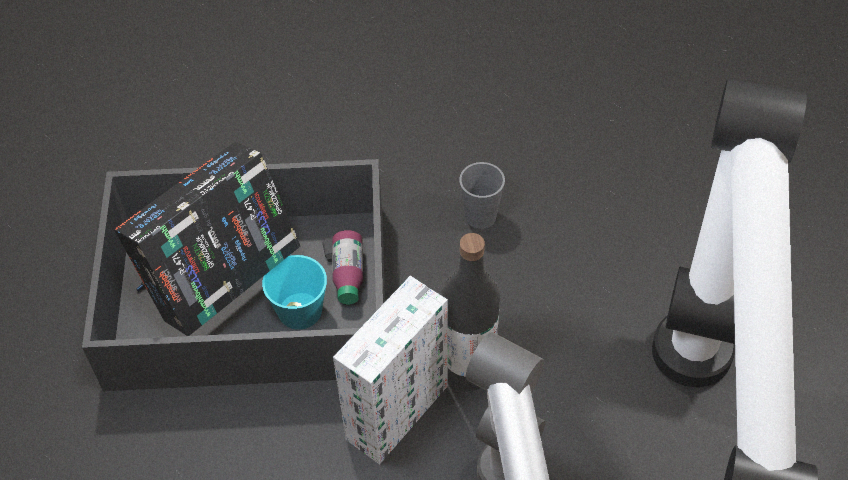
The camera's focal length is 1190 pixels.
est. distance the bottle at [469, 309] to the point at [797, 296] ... 0.5 m
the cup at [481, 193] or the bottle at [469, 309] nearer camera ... The bottle
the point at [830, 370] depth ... 1.7 m
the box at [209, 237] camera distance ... 1.6 m
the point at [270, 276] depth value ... 1.7 m
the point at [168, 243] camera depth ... 1.6 m
